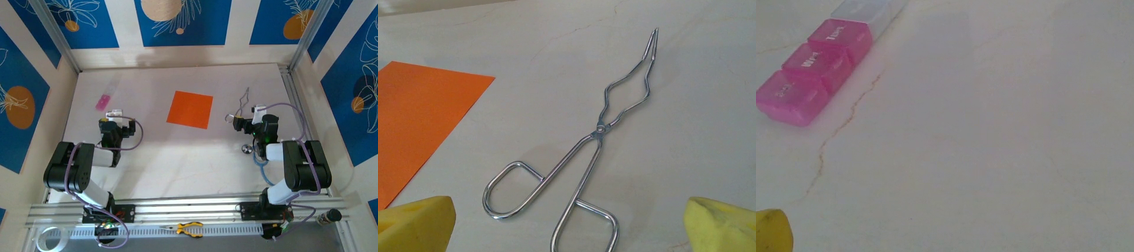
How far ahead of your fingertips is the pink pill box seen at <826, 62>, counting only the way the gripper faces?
about 15.6 cm
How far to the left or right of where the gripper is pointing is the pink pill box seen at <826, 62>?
left 9.4 cm
